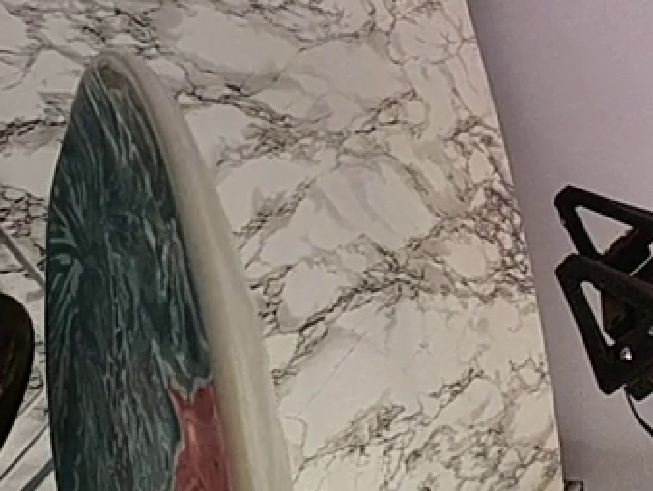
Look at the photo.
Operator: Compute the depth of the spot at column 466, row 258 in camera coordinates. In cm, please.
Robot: 70.8cm
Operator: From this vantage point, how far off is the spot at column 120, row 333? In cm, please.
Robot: 15.0cm
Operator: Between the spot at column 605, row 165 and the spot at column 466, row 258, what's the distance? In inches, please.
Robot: 9.2in
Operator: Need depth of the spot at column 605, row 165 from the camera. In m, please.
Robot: 0.767m
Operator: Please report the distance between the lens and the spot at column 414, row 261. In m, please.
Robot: 0.642m
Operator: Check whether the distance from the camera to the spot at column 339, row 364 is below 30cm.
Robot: no
